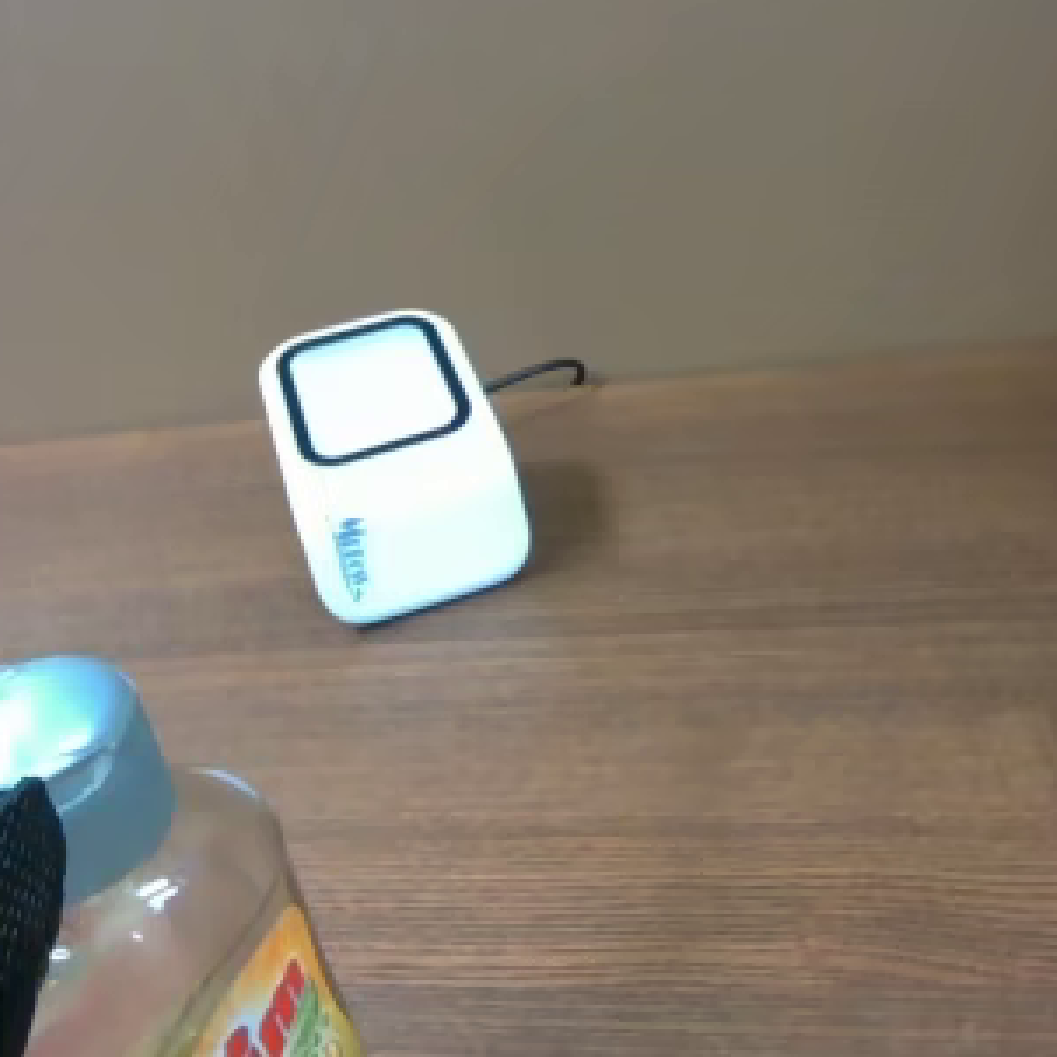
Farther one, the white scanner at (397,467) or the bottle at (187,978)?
the white scanner
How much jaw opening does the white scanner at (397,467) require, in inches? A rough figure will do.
approx. 3 in
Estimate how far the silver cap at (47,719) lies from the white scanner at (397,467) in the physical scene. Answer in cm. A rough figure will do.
approx. 29 cm
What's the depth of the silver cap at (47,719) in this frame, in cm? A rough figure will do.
approx. 16 cm
